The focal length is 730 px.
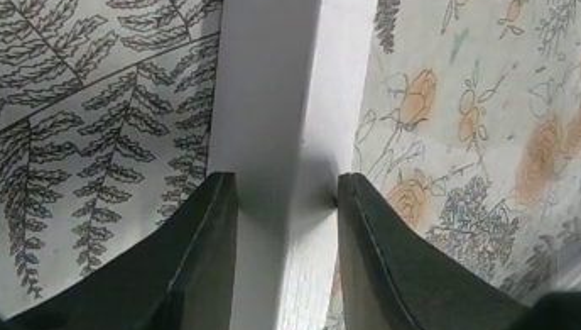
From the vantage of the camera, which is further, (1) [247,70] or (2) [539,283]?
(2) [539,283]

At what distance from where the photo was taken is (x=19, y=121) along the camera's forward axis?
4.79 inches

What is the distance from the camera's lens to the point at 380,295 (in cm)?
8.4

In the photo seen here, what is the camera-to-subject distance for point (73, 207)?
0.449 feet

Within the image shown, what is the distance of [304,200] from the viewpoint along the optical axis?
0.479ft

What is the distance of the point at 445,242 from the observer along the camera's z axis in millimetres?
266

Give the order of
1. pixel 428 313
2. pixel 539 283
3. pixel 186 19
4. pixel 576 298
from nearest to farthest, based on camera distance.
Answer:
pixel 576 298 → pixel 428 313 → pixel 186 19 → pixel 539 283

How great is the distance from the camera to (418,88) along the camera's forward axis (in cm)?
21.5

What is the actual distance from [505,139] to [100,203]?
0.181 m

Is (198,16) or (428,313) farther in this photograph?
(198,16)

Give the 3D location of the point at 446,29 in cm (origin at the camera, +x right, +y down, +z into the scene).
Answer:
(4.7, -4.1, 21.5)

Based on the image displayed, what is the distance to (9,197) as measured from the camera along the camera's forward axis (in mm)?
126

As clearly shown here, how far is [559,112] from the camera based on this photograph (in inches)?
12.20

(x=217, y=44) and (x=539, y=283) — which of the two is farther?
(x=539, y=283)

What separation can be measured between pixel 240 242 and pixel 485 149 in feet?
0.458

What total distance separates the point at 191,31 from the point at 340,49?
0.030 metres

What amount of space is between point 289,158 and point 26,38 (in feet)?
0.174

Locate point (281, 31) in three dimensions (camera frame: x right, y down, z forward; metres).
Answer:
(-0.002, -0.025, 0.137)

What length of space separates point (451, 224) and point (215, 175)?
0.144m

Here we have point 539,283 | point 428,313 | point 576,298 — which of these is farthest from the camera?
point 539,283

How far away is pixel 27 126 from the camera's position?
0.123 m

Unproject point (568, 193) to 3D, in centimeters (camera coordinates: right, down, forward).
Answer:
(13.6, 1.4, 35.5)
